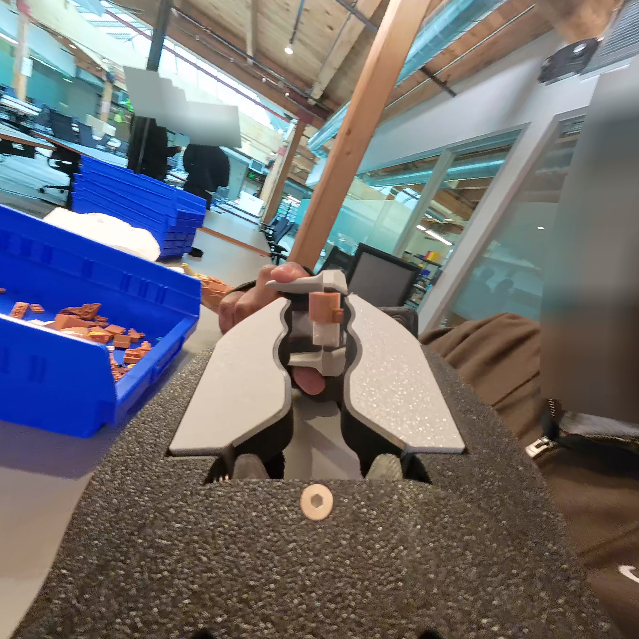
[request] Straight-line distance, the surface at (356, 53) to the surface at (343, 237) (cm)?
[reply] roughly 250.2 cm
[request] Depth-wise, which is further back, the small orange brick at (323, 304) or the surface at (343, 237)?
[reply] the surface at (343, 237)
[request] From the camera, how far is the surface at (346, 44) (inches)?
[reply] roughly 129.9 in
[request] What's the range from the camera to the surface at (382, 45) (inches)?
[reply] roughly 58.0 in
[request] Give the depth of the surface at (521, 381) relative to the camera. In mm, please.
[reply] roughly 325 mm
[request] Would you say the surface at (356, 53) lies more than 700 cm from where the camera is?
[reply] no
